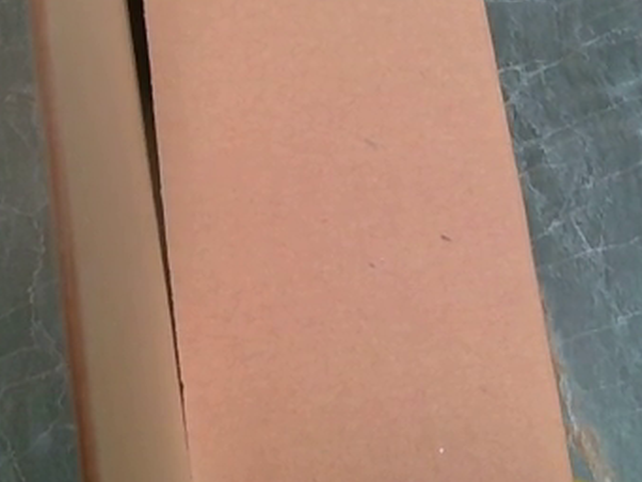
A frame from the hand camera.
does the box at pixel [328, 168] sit further than 10 centimeters away from the lens -> No.
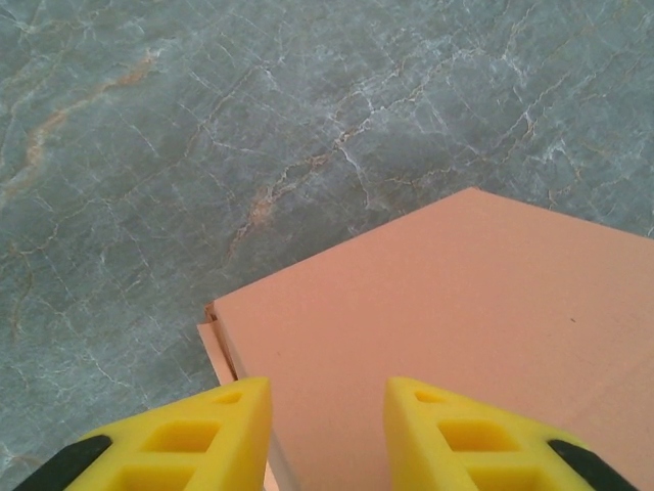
does the surface at [159, 81] sit further than 9.7 centimeters away from the lens -> Yes.
